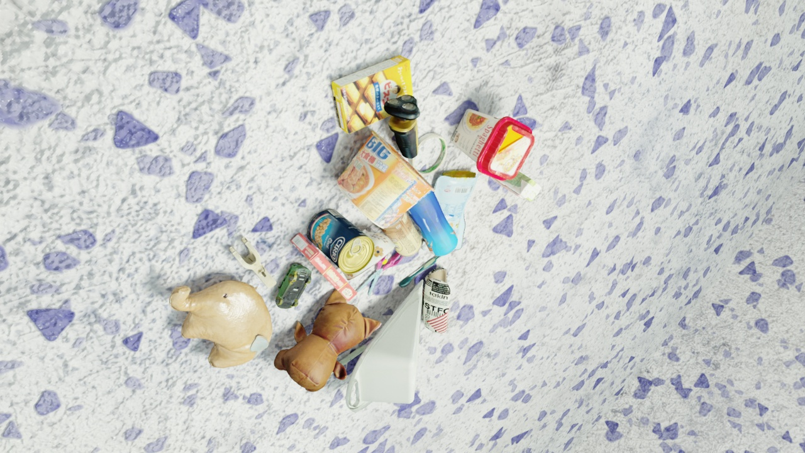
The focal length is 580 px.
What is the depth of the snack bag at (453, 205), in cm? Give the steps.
Opposite edges: (474, 172), (456, 249)
Actual size across the line of sight ≈ 17.0 cm
Apparent size = √((474 − 456)² + (249 − 172)²) = 79 px
Distance = focal length × actual size ÷ apparent size = 580 × 17.0 ÷ 79 = 124.8 cm
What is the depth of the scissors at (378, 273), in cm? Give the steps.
Opposite edges: (394, 251), (359, 290)
Actual size across the line of sight ≈ 11.1 cm
Apparent size = √((394 − 359)² + (290 − 251)²) = 52 px
Distance = focal length × actual size ÷ apparent size = 580 × 11.1 ÷ 52 = 123.8 cm
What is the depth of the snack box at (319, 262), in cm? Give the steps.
Opposite edges: (294, 235), (354, 297)
Actual size across the line of sight ≈ 15.9 cm
Apparent size = √((354 − 294)² + (297 − 235)²) = 86 px
Distance = focal length × actual size ÷ apparent size = 580 × 15.9 ÷ 86 = 107.2 cm
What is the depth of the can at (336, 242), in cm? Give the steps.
Opposite edges: (315, 215), (367, 265)
Actual size across the line of sight ≈ 12.9 cm
Apparent size = √((367 − 315)² + (265 − 215)²) = 72 px
Distance = focal length × actual size ÷ apparent size = 580 × 12.9 ÷ 72 = 103.9 cm
